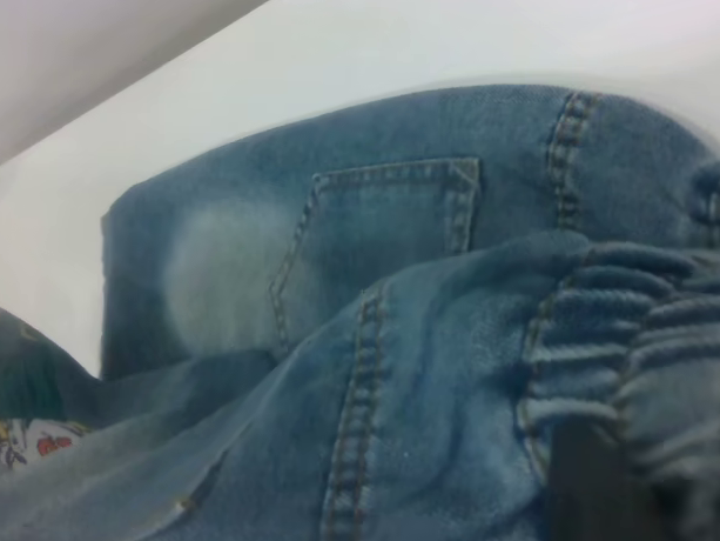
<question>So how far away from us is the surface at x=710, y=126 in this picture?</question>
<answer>Maybe 0.250 m.</answer>
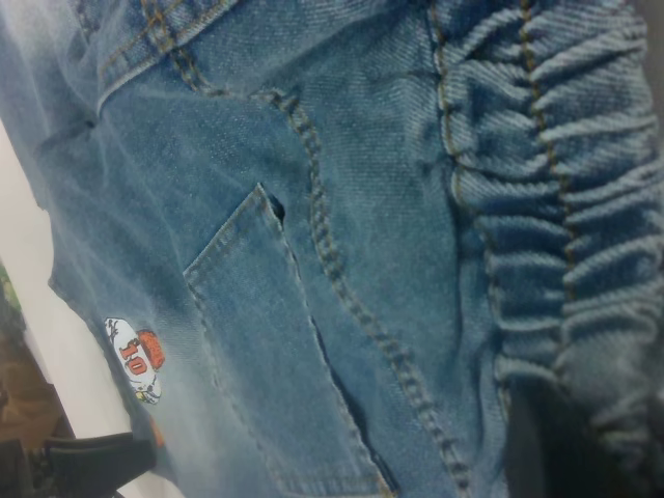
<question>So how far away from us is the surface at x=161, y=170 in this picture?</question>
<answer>Maybe 0.250 m.</answer>
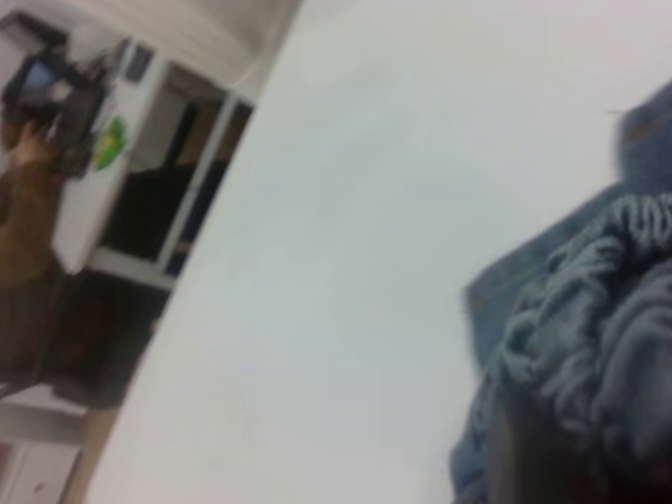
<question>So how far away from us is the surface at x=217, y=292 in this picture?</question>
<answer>Maybe 0.509 m.</answer>
